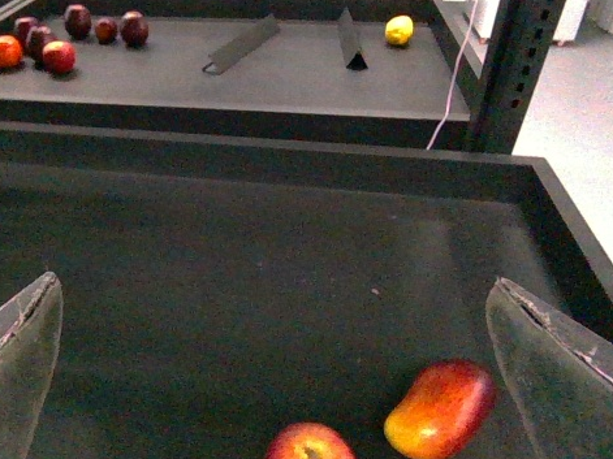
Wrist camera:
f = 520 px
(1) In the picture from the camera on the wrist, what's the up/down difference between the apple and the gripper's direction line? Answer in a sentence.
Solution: Viewed through the wrist-mounted camera, the apple is displaced vertically from the gripper's boresight by 0.323 metres down.
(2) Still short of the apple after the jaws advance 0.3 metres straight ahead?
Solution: No.
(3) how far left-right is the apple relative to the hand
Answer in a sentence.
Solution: The side offset from the fingertips to the apple works out to 0.053 metres to the right.
